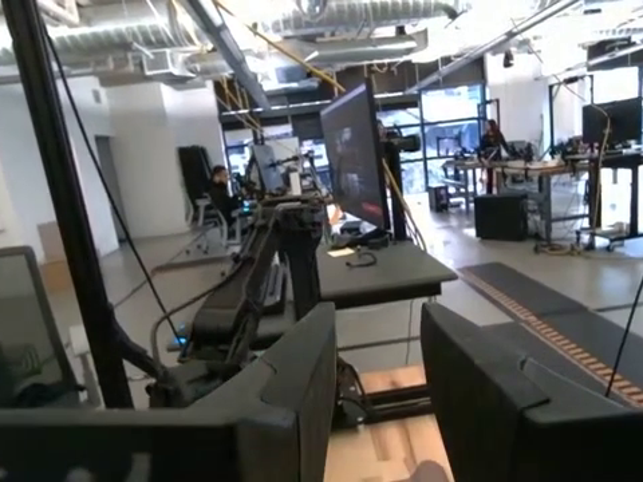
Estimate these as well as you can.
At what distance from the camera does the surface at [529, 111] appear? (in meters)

5.454

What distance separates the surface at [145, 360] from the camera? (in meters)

0.757

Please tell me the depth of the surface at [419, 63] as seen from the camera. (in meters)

5.674

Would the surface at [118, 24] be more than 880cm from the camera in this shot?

No

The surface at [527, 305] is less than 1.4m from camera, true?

No

